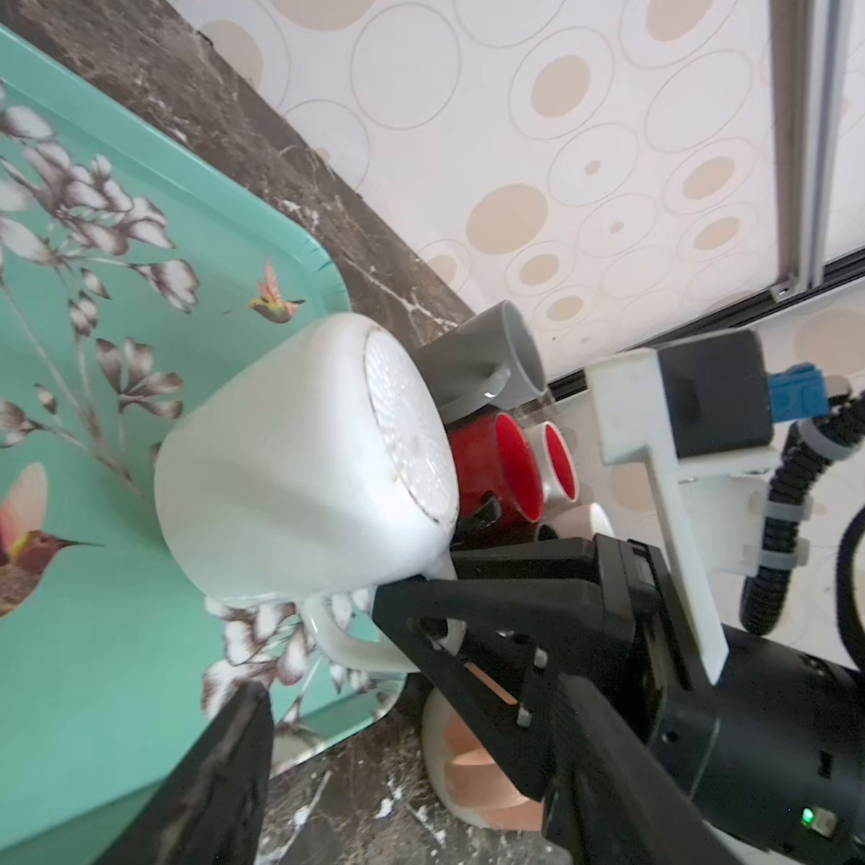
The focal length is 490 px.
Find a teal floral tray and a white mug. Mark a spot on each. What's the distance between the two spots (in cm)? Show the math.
Teal floral tray: at (3, 282), depth ≈ 19.3 cm
White mug: at (303, 470), depth ≈ 14.4 cm
Offset in the image plane ≈ 14.5 cm
Depth offset = 19.3 - 14.4 = 4.9 cm
Total distance = sqrt(offset in the image plane^2 + depth offset^2) = sqrt(14.5^2 + 4.9^2) = 15.3 cm
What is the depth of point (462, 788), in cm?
25.5
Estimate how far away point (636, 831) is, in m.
0.061
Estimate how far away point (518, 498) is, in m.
0.415
